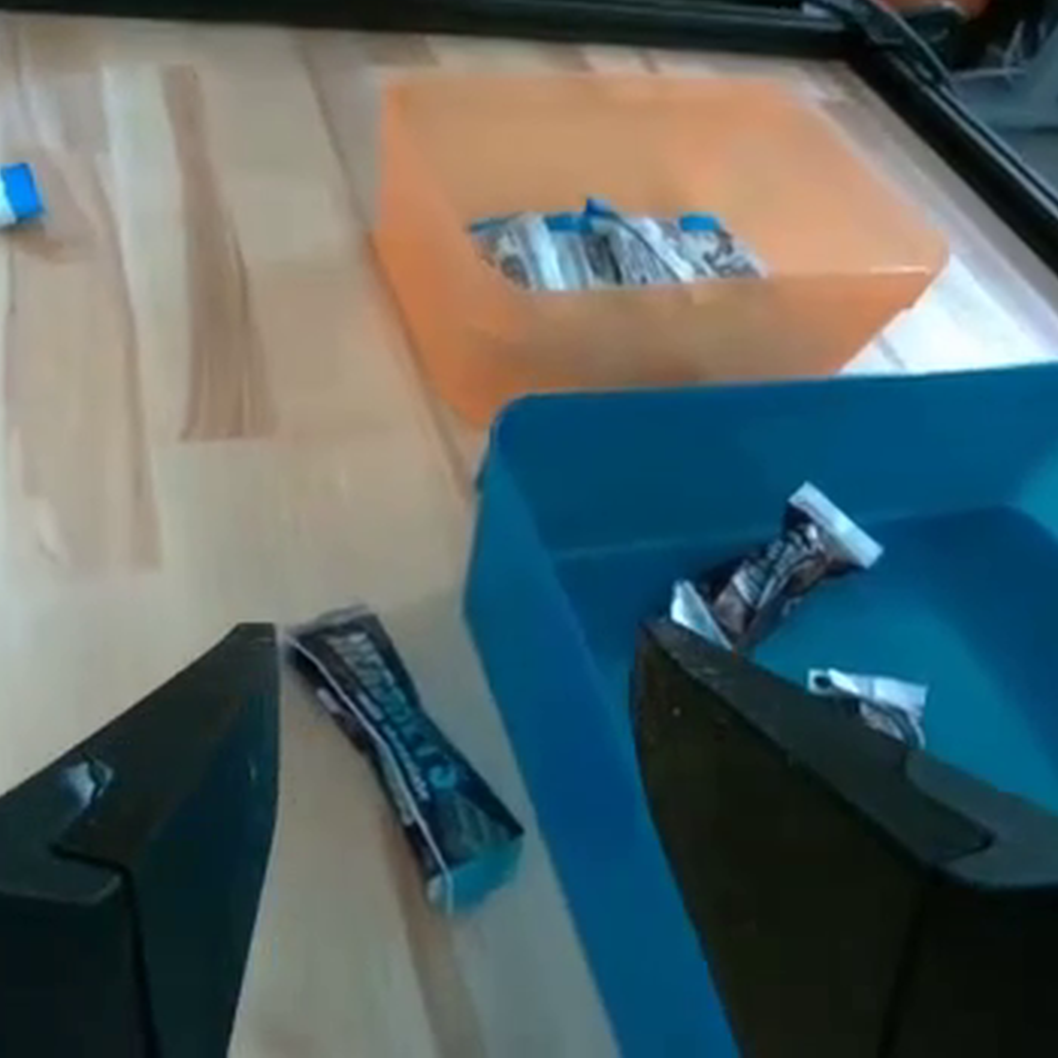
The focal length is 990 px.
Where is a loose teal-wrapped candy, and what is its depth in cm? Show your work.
Position in the image: (406, 754)
Endpoints: (331, 614), (492, 891)
Span in pixels = sqrt((492 - 331)**2 + (891 - 614)**2) = 320 px
Actual span ~ 8.4 cm
Distance = focal length * actual span / span in pixels = 990 * 8.4 / 320 = 26.0 cm
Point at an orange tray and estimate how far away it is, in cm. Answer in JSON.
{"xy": [654, 258], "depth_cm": 38.9}
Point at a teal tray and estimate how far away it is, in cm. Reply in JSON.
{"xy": [911, 681], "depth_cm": 30.8}
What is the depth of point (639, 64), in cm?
54.8
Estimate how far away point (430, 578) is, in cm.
30.0
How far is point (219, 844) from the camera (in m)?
0.075
